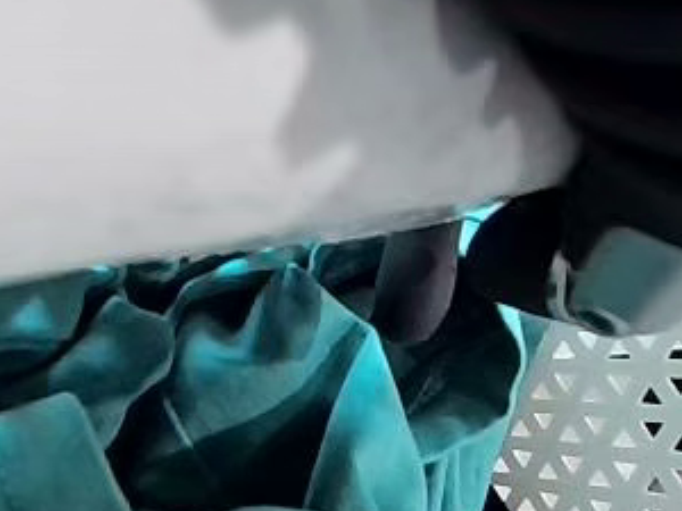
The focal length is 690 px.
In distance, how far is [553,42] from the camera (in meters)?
0.060

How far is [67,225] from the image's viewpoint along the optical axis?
0.056m

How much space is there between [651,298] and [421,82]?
4.0 cm

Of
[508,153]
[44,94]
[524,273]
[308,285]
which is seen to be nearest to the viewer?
[44,94]

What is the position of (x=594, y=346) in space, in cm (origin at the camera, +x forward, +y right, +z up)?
(22.5, 8.2, -3.0)

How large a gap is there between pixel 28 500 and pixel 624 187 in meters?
0.084

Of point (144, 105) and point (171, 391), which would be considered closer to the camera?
point (144, 105)

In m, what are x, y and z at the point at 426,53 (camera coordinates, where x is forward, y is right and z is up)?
(0.064, 0.008, 0.019)

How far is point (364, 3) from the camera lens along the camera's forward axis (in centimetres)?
5.8

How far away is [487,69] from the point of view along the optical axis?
0.224 feet

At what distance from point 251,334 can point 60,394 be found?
0.112 ft

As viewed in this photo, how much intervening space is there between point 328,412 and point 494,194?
0.191 feet

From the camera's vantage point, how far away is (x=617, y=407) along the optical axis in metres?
0.227

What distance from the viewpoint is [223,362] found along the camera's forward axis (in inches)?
4.62

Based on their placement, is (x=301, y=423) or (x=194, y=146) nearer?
(x=194, y=146)

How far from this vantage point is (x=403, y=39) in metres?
0.063

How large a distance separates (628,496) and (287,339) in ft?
0.539

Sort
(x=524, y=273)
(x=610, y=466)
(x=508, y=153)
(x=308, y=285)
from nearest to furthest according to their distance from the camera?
(x=508, y=153) → (x=524, y=273) → (x=308, y=285) → (x=610, y=466)

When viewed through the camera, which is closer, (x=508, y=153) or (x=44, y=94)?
(x=44, y=94)

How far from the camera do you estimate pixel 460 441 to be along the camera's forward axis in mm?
147

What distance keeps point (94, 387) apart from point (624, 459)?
185 millimetres

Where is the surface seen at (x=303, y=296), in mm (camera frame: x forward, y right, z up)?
(120, -7, -7)

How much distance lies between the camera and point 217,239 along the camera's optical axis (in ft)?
0.215
